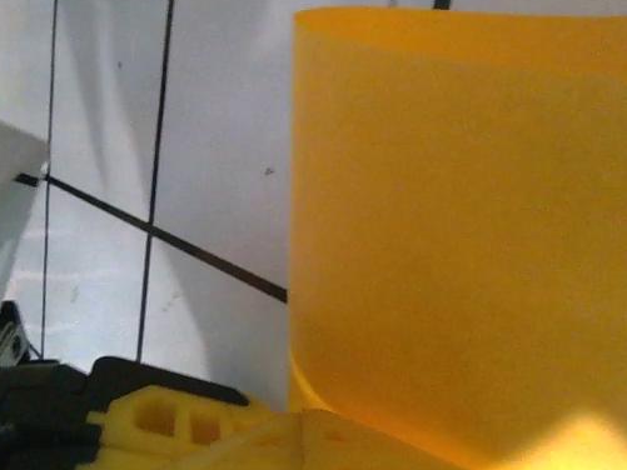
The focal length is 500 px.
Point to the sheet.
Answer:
[491, 201]

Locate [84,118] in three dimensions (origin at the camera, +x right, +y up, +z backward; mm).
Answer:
(-99, 50, -209)

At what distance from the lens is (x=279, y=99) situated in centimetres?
13.1

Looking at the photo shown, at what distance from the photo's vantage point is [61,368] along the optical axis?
0.367 ft

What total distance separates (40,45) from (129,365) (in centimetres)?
19.5

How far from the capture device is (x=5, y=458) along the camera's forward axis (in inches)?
3.68

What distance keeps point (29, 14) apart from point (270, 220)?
205mm

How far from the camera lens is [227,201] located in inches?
5.79

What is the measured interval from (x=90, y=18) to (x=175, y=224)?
0.103 m

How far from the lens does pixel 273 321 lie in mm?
136

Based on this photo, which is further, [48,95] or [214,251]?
[48,95]

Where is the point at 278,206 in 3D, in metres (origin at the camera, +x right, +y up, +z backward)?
(-0.010, 0.007, -0.132)

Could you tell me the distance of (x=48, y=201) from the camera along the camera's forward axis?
0.243 meters

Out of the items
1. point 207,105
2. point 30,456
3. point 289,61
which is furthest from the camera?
point 207,105

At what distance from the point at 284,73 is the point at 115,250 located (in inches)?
4.33

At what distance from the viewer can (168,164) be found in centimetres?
16.8

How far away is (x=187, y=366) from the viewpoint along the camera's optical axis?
0.166 metres

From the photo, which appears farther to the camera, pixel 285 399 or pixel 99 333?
pixel 99 333
